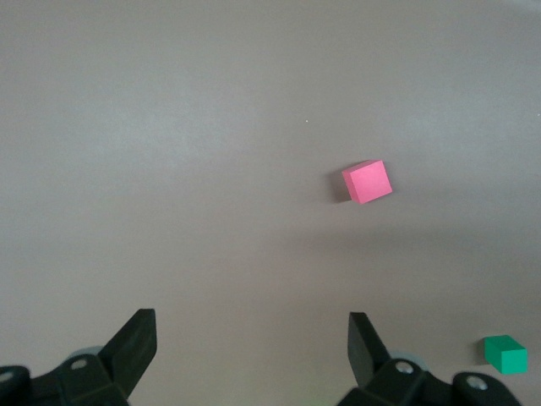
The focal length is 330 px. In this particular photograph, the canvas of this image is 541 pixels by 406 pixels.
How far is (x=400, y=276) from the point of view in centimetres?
65.1

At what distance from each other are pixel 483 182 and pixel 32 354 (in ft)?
3.170

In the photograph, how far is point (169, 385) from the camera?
0.685 m

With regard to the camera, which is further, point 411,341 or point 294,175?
point 411,341

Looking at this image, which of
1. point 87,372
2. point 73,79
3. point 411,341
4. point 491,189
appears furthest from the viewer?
point 411,341

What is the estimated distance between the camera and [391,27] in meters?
0.579

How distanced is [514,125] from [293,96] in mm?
418

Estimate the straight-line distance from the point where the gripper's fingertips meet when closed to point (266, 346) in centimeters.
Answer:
55.6

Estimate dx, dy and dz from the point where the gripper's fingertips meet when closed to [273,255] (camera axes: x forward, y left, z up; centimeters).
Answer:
(47.8, -1.1, -3.2)

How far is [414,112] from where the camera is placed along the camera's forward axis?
0.602 m

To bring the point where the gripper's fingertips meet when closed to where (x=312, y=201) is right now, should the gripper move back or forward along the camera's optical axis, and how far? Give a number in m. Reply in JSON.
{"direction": "forward", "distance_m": 0.462}

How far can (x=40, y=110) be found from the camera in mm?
594

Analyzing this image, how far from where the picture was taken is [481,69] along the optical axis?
592 mm

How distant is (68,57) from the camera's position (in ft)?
1.901

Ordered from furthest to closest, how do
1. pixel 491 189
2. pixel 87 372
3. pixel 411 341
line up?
pixel 411 341, pixel 491 189, pixel 87 372

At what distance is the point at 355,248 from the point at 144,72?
51.2cm

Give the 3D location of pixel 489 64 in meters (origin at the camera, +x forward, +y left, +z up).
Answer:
(0.591, -0.394, 0.258)

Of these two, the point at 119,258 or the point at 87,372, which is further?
the point at 119,258

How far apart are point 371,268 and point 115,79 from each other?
59.7cm

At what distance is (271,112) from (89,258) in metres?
0.453

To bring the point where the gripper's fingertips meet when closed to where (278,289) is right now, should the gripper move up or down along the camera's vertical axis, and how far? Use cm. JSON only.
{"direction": "down", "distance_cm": 10.3}

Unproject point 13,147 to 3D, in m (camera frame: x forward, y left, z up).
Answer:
(0.603, 0.483, 0.110)

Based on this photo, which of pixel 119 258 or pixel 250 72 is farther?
pixel 119 258

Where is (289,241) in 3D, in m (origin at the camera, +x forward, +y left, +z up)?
(0.638, -0.032, -0.067)

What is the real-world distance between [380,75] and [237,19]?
274 millimetres

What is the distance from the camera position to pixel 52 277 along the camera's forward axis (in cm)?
64.4

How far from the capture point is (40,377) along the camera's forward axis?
0.343ft
